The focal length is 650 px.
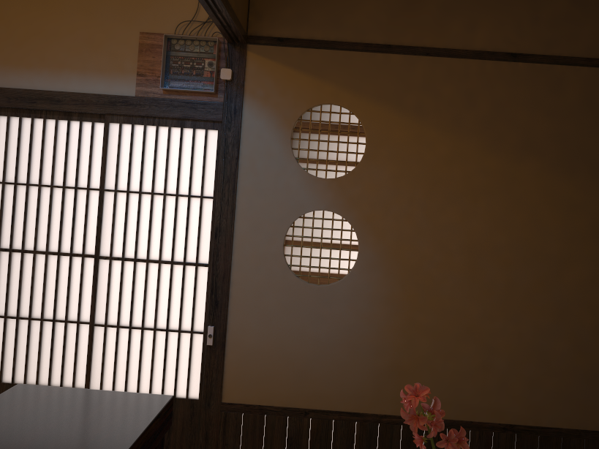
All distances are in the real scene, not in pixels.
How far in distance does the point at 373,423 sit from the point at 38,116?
8.38 feet

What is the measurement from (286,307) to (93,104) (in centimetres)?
156

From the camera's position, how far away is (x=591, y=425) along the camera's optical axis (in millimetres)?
3567

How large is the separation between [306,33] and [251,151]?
73 cm

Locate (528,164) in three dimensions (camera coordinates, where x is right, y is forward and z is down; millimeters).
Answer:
(1268, 3530, -334)

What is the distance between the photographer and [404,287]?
360 centimetres

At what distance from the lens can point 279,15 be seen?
358 cm

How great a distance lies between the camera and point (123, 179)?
5.62 metres

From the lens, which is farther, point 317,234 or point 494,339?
point 317,234

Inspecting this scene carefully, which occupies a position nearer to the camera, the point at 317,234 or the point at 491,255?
the point at 491,255

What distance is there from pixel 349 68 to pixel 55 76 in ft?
5.41

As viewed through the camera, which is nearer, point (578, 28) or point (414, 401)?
point (414, 401)

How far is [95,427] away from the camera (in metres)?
1.76

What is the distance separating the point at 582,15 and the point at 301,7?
1.56 metres

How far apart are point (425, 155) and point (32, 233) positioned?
3.76 m

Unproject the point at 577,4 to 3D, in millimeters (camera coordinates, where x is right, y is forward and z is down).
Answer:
(1541, 3478, -1217)

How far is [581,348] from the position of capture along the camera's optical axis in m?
3.55

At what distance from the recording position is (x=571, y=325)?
11.7 feet

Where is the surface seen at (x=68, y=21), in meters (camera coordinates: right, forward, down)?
(-1.30, 3.65, -1.14)

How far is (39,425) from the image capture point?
1746 mm

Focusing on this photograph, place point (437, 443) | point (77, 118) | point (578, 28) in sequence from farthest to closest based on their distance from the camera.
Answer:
point (77, 118) > point (578, 28) > point (437, 443)

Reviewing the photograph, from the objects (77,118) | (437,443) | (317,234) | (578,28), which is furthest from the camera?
(317,234)

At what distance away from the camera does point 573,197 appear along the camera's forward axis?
352 cm
